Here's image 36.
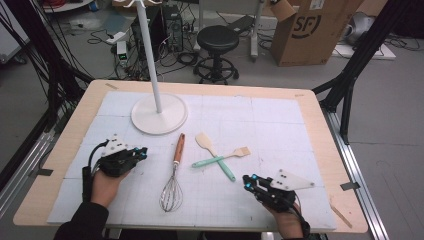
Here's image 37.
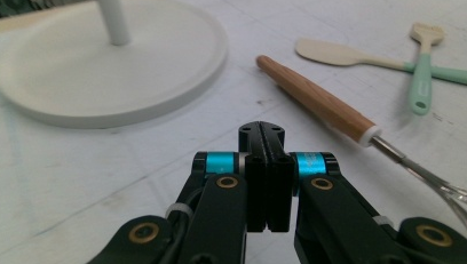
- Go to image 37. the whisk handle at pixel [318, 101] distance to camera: 182 mm
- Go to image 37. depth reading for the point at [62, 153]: 169 mm
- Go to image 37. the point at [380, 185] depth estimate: 159 mm
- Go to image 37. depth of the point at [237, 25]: 292 mm
